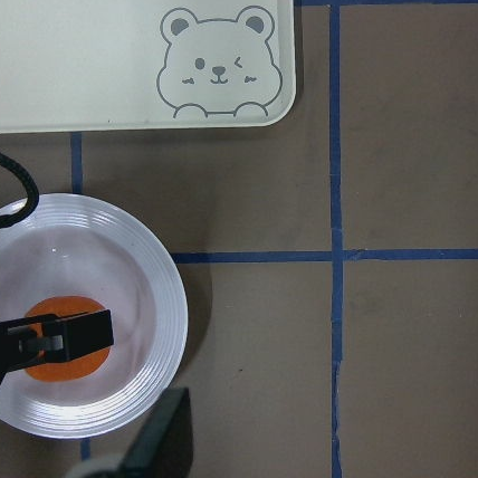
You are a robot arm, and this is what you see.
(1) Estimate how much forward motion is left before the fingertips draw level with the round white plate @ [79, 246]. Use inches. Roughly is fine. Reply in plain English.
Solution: 13 inches along the approach axis.
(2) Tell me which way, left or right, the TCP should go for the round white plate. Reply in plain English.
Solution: My answer: left.
